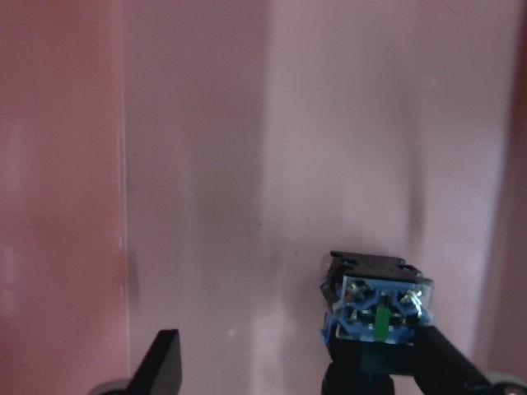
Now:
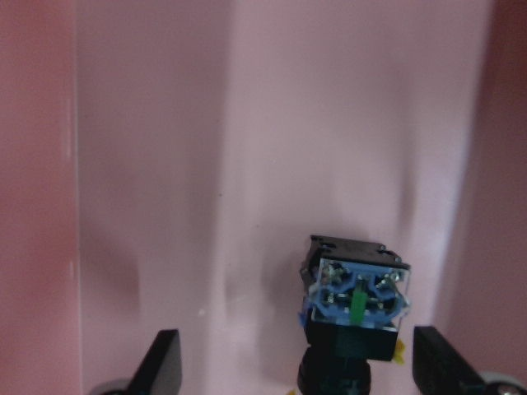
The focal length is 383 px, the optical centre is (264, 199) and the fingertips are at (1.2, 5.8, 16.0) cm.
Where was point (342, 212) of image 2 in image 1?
[362, 228]
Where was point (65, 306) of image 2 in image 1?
[115, 324]
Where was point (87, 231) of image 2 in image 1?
[135, 260]
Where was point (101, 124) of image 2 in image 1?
[147, 162]
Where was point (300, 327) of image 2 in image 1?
[322, 343]
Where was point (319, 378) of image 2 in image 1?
[343, 392]
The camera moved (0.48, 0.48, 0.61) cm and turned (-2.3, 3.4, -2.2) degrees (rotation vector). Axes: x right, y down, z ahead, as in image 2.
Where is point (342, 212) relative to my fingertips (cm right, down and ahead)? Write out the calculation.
In image 1: (362, 228)
Lens distortion: small
Without the rotation = (362, 228) rotated by (2.3, -3.4, 2.2) degrees = (337, 216)
Parallax in x = 337 - 342 = -5 px, too small to triangulate
Depth by eye ≈ 16.0 cm
Right of the camera = (x - centre x) * depth / focal length = (342 - 264) * 16.0 / 383 = 3.3 cm
Down from the camera = (y - centre y) * depth / focal length = (212 - 199) * 16.0 / 383 = 0.5 cm
Offset = (right, down, depth) - fingertips = (3.3, 0.5, 16.0) - (1.2, 5.8, 16.0) = (2.1, -5.3, 0.0) cm
Between the fingers? no
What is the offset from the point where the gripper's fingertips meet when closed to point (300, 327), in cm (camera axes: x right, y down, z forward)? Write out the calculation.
In image 1: (322, 343)
Lens distortion: small
Without the rotation = (322, 343) rotated by (2.3, -3.4, 2.2) degrees = (293, 326)
Parallax in x = 293 - 300 = -7 px, too small to triangulate
Depth by eye ≈ 17.1 cm
Right of the camera = (x - centre x) * depth / focal length = (300 - 264) * 17.1 / 383 = 1.6 cm
Down from the camera = (y - centre y) * depth / focal length = (327 - 199) * 17.1 / 383 = 5.7 cm
Offset = (right, down, depth) - fingertips = (1.6, 5.7, 17.1) - (1.2, 5.8, 16.0) = (0.4, -0.1, 1.1) cm
Between the fingers? maybe
